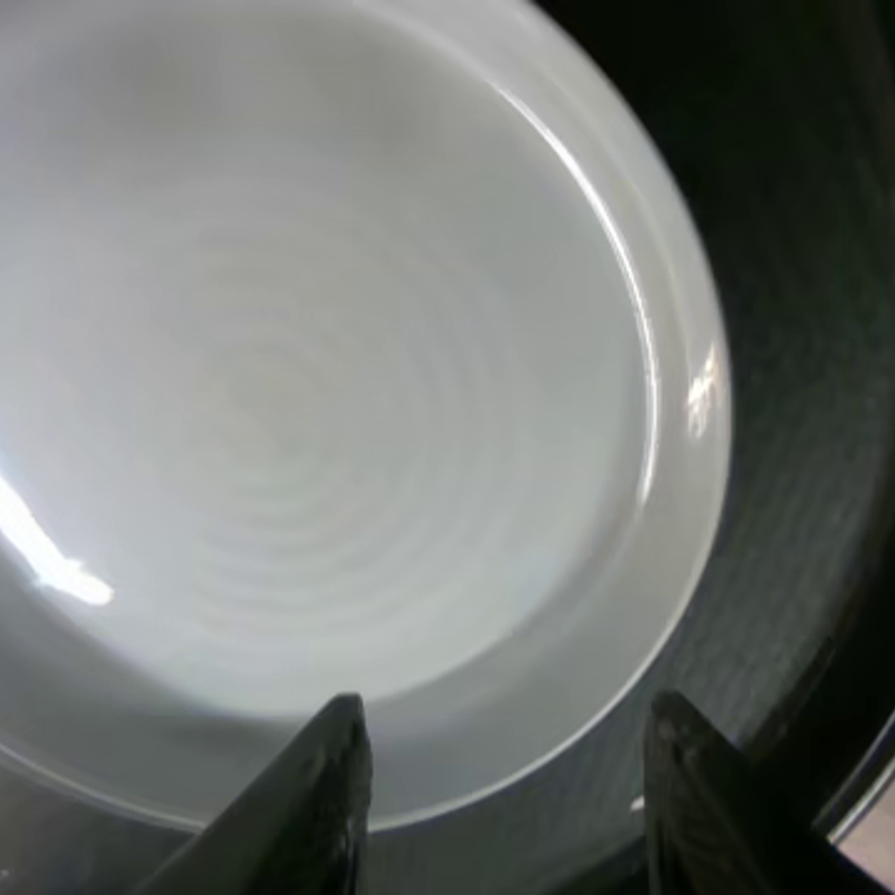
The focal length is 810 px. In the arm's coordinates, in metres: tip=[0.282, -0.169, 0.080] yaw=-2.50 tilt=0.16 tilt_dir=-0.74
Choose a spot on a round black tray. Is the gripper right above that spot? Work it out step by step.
Round black tray: pixel (846, 115)
Where the gripper would land: (522, 488)
Offset right in the image ~ 0.061 m
Offset up in the image ~ 0.075 m
Image right, in the arm's axes = (cos(yaw), sin(yaw)) = (cos(-2.50), sin(-2.50)) = (-0.801, -0.598)
Image up, in the arm's axes = (-sin(yaw), cos(yaw)) = (0.598, -0.801)
Move = offset right * image right + offset up * image up = 0.061 * (-0.801, -0.598) + 0.075 * (0.598, -0.801) = (-0.004, -0.097) m
Target = tip + move = (0.282, -0.169) + (-0.004, -0.097) = (0.278, -0.266) m
Distance to move = sqrt((-0.004)**2 + (-0.097)**2) = 0.097 m
Lined up (within 0.02 m)? 0.097 >= 0.02, so no
